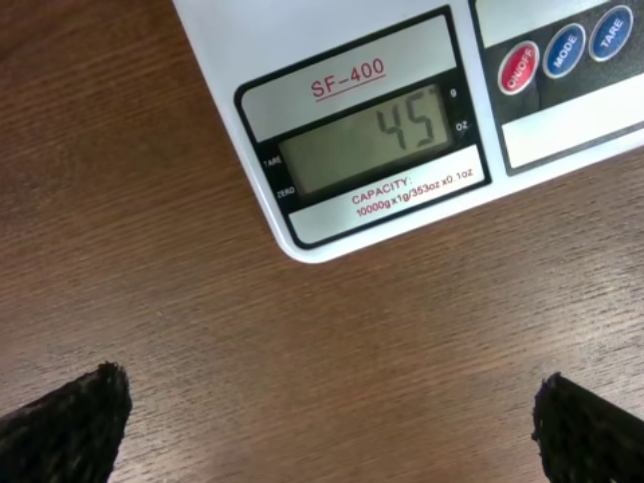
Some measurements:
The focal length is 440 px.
Give me the range from the camera to the scale seen at [353, 39]. I need it in centimeters.
12.8 cm
Need the camera-distance difference: the spot at [20, 203] minus the spot at [319, 148]. I need it in centimeters.
2.5 cm
Find the distance between the spot at [319, 148] and the scale seen at [353, 39]. I need it in centimeters.
3.3 cm
From where this photo was taken, how far away is the spot at [578, 434] (centimeters)?
7.9 cm
What distance separates the spot at [365, 125] from the camera (centimeters)?
13.6 cm
Roughly how far is the spot at [73, 196] from the spot at [578, 434] in the actual scene (centimeters)?
17.1 cm
For this image, determine the depth of the spot at [262, 377]. I need it in centimeters.
17.8 cm
